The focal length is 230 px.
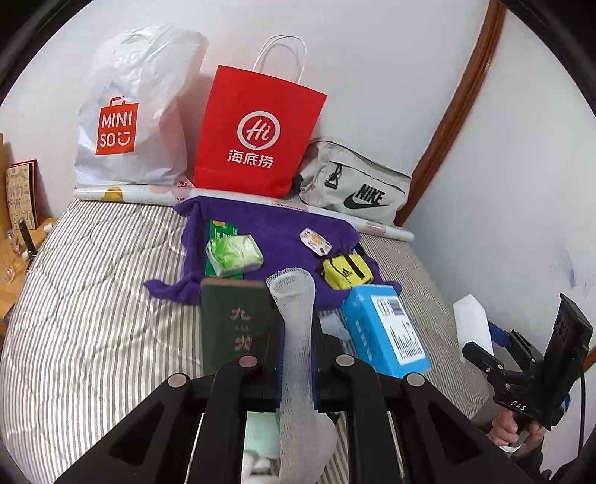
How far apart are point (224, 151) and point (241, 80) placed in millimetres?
153

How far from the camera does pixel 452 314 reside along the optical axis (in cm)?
49.8

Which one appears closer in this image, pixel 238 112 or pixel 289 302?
pixel 289 302

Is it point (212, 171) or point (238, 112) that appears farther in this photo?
point (212, 171)

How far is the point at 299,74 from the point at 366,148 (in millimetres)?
312

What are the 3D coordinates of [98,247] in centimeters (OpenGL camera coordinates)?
(-31.0, 1.7, -26.4)

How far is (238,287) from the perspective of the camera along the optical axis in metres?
0.25

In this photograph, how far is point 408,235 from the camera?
64.9cm

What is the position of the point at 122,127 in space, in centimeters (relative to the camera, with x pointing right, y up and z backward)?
(-29.0, 22.2, -25.5)

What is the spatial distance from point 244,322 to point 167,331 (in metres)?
0.11

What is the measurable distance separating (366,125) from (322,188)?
10.58 inches

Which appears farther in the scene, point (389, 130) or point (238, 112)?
point (389, 130)

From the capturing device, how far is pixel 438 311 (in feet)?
1.58

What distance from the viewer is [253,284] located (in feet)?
0.85

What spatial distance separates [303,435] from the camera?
7.4cm

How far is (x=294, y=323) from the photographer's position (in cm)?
11.4

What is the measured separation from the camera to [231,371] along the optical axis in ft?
0.22

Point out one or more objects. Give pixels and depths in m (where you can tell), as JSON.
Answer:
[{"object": "blue box", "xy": [387, 331], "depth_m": 0.286}, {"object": "white foam mesh sleeve", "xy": [294, 319]}, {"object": "Nike bag", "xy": [354, 185], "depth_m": 0.530}, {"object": "red paper bag", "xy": [257, 134], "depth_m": 0.408}, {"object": "green tissue pack", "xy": [234, 256], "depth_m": 0.320}, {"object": "yellow pouch", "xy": [347, 271]}]
